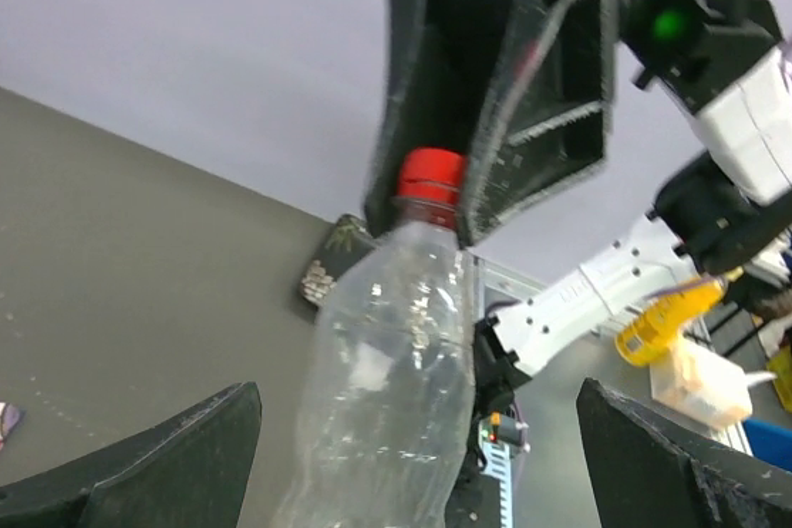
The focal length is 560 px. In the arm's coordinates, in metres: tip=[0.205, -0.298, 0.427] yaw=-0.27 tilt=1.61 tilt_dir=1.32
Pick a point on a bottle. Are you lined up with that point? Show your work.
Bottle: pixel (384, 416)
Where the gripper would land if lowered straight down: (385, 438)
Error right in the picture: about -0.003 m
Error up in the picture: about 0.006 m
Picture right, in the arm's axes = (cos(yaw), sin(yaw)) = (cos(-0.27), sin(-0.27)) = (0.964, -0.267)
Picture up, in the arm's axes = (-sin(yaw), cos(yaw)) = (0.267, 0.964)
Move = error right * picture right + error up * picture up = -0.003 * (0.964, -0.267) + 0.006 * (0.267, 0.964) = (-0.001, 0.007) m
New position = tip + move = (0.205, -0.298) + (-0.001, 0.007) = (0.204, -0.291) m
Length of the move = sqrt((-0.001)^2 + 0.007^2) = 0.007 m
Lined up (within 0.02 m)? 0.007 < 0.02, so yes
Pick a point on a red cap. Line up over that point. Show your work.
Red cap: pixel (431, 170)
Where the gripper would land if lowered straight down: (385, 438)
Error right in the picture: about -0.005 m (measured parallel to the ground, though from here the point appears right of the landing spot)
Error up in the picture: about 0.071 m
Picture right, in the arm's axes = (cos(yaw), sin(yaw)) = (cos(-0.27), sin(-0.27)) = (0.964, -0.267)
Picture up, in the arm's axes = (-sin(yaw), cos(yaw)) = (0.267, 0.964)
Move = error right * picture right + error up * picture up = -0.005 * (0.964, -0.267) + 0.071 * (0.267, 0.964) = (0.014, 0.070) m
New position = tip + move = (0.205, -0.298) + (0.014, 0.070) = (0.219, -0.228) m
Length of the move = sqrt(0.014^2 + 0.070^2) = 0.071 m
Lined up before the move (within 0.02 m)? 0.071 >= 0.02, so no
